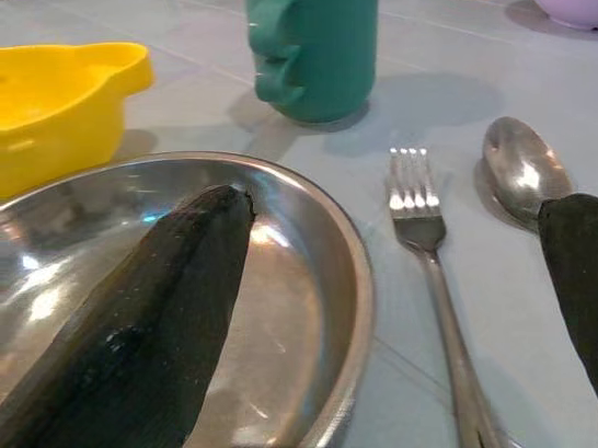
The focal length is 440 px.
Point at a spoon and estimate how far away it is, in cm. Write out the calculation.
Pixel: (525, 167)
Endpoints: (494, 195), (545, 144)
Size in pixels = sqrt((545 - 494)**2 + (195 - 144)**2) = 72 px
True size ~ 3.8 cm
Distance = focal length * true size / size in pixels = 440 * 3.8 / 72 = 23.2 cm
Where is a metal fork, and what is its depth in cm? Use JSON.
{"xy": [427, 252], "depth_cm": 19.0}
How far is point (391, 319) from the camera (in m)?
0.166
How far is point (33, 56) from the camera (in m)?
0.240
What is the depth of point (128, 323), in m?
0.057
